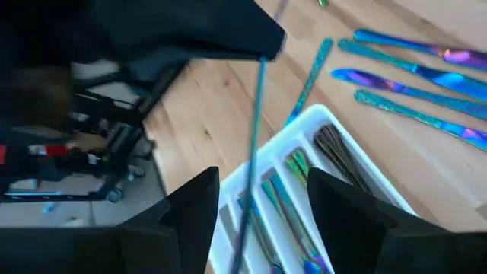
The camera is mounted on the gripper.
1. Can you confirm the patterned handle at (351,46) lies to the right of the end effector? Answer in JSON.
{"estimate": true}
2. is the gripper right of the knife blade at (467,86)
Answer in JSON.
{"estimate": false}
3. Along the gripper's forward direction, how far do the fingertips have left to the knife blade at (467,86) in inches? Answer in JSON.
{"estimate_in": 8.0}
